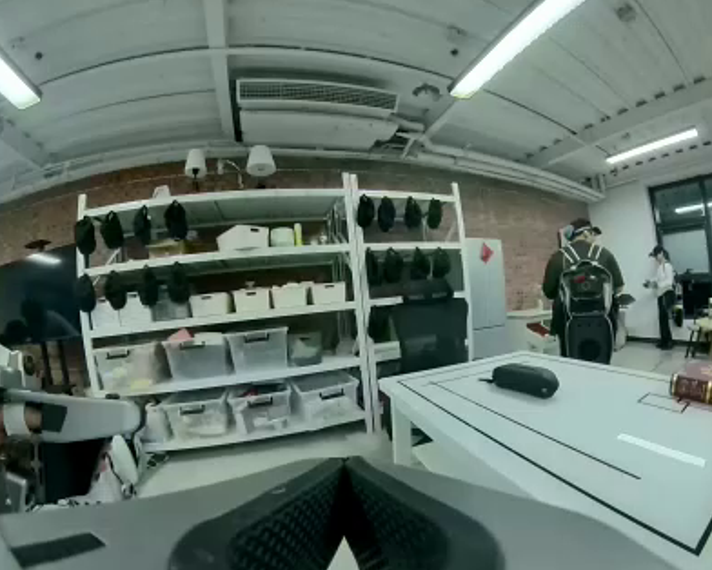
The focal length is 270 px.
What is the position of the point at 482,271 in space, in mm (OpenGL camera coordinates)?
(1171, 145, -2430)

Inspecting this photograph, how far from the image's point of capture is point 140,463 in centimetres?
129.4

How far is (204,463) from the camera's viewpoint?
148.5cm

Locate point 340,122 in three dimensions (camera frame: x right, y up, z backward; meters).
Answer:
(-0.131, 1.442, -2.283)

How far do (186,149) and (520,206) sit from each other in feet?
13.641

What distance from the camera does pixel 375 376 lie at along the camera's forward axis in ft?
6.433

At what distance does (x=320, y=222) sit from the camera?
8.605 feet

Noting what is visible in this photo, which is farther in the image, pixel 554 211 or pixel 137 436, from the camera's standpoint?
pixel 554 211

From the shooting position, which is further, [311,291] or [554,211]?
[554,211]

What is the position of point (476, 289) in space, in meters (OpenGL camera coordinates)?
(1.103, -0.025, -2.391)

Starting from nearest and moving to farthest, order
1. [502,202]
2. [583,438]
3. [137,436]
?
1. [583,438]
2. [137,436]
3. [502,202]

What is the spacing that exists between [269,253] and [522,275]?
10.803 feet

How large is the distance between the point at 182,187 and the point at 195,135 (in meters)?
0.671

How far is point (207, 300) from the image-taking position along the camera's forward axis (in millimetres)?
1707

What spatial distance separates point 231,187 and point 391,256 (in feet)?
5.453

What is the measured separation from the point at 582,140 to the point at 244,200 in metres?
3.898

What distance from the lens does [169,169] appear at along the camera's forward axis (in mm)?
2312

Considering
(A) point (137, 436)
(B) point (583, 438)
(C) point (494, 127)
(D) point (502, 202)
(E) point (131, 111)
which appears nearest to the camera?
(B) point (583, 438)

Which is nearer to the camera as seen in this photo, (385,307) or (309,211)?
(385,307)

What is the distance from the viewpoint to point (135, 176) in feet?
7.215

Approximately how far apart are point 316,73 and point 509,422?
2.706m

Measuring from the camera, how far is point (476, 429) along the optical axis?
1.333 feet

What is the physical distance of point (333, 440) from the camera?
178.4 cm
